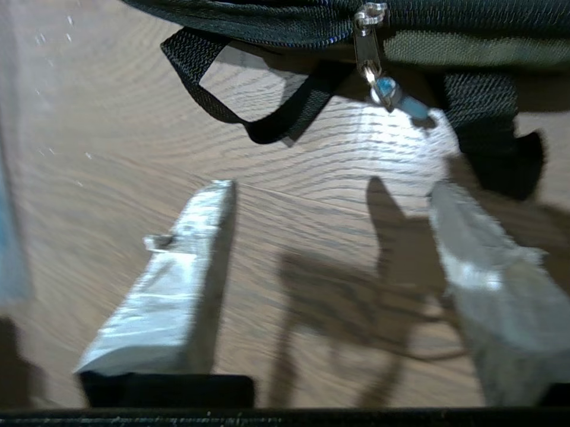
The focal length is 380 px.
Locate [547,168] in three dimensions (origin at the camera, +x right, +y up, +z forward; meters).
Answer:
(0.184, 0.032, 0.257)

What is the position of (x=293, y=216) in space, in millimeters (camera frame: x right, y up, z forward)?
(7, -3, 335)

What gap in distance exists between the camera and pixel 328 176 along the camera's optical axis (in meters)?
0.317

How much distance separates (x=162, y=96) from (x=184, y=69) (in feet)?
0.602

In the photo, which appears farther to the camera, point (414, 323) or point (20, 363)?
point (20, 363)

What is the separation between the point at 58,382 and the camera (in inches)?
19.82

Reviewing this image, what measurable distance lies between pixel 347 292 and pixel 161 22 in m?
0.289

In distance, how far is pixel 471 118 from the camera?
0.168m

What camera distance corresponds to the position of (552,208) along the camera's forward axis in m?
0.261

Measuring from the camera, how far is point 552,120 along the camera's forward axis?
0.822ft

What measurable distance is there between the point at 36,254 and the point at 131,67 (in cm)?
26.3

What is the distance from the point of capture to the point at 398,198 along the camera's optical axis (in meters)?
0.299

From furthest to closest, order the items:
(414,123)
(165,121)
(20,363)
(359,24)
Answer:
(20,363) → (165,121) → (414,123) → (359,24)

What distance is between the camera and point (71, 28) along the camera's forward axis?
0.382m

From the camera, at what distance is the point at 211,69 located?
0.336m

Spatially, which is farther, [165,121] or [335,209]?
[165,121]

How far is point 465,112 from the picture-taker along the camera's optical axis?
0.166 metres

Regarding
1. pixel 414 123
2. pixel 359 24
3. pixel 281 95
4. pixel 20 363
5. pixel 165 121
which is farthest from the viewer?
pixel 20 363

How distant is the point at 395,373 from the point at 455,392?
51 millimetres

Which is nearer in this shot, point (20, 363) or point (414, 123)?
point (414, 123)

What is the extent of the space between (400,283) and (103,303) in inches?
13.19

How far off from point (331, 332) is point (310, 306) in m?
0.030

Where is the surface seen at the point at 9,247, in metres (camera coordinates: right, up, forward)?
(-0.330, -0.040, 0.466)
